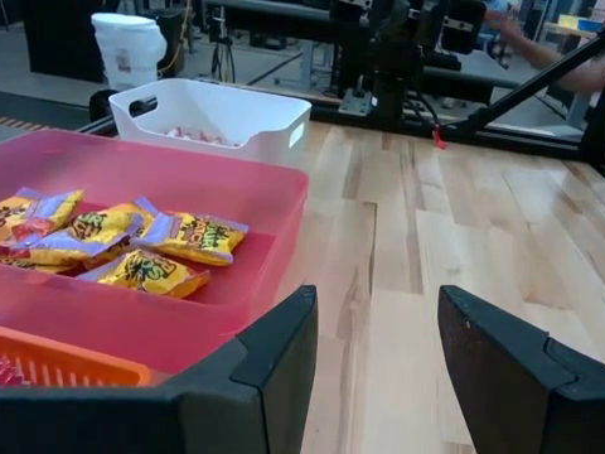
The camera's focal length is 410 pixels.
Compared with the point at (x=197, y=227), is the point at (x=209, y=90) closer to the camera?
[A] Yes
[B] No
[B]
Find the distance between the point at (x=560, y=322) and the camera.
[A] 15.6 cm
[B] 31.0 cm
[B]
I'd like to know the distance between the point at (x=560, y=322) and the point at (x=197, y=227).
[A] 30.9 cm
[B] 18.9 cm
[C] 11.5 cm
[A]
